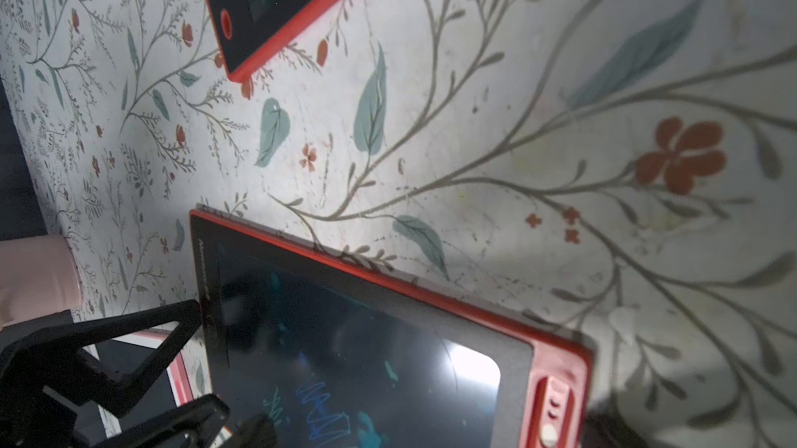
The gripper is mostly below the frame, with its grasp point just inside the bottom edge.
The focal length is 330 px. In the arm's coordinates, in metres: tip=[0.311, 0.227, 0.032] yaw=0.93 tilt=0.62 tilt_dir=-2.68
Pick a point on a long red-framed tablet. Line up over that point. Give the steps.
Long red-framed tablet: at (415, 395)
Where the gripper would land: (473, 391)
Error right in the picture ≈ -0.024 m
Error up in the picture ≈ -0.011 m
Picture right, in the arm's axes = (cos(yaw), sin(yaw)) = (cos(0.93), sin(0.93)) = (0.598, 0.802)
Picture up, in the arm's axes = (-sin(yaw), cos(yaw)) = (-0.802, 0.598)
Move = error right × picture right + error up × picture up = -0.024 × (0.598, 0.802) + (-0.011) × (-0.802, 0.598) = (-0.006, -0.026) m
Goal = tip + move = (0.311, 0.227) + (-0.006, -0.026) = (0.305, 0.201) m
Distance to move = √((-0.006)² + (-0.026)²) = 0.027 m
Lined up before moving (within 0.02 m)? 0.027 ≥ 0.02, so no
